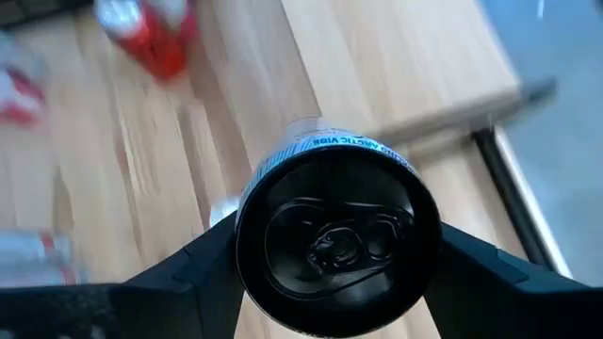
The offset in depth of the spot at (150, 64) relative to the spot at (407, 53) is 3.9 inches.
The distance between the lens and the spot at (21, 54) is 18.0 inches.
Seen from the camera, the spot at (86, 88) lies at a depth of 19.1 inches.
In this image, the depth of the spot at (94, 191) is roughly 17.7 inches.
The spot at (487, 234) and the spot at (21, 54) sit about 28.7 inches from each other.
